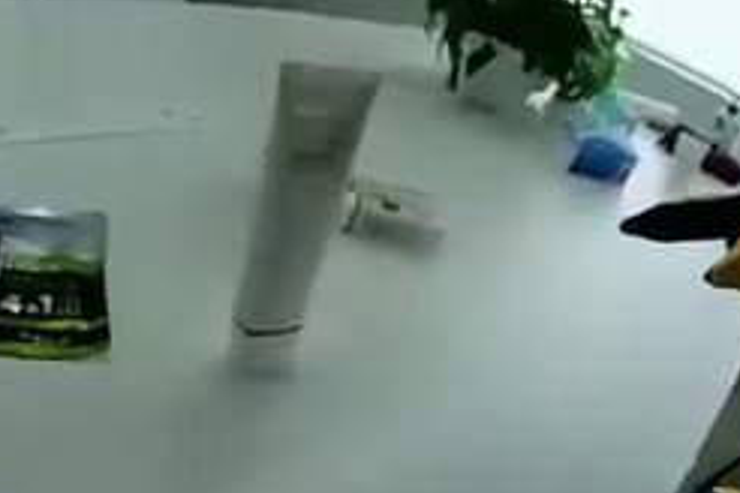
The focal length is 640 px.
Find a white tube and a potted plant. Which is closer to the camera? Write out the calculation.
White tube: pixel (320, 112), depth: about 30.2 cm
Potted plant: pixel (527, 22), depth: about 99.2 cm
Comparison: 30.2 < 99.2
Closer to the camera: white tube
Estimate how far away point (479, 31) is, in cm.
103.1
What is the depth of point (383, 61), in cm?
122.8
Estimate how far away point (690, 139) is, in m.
1.149
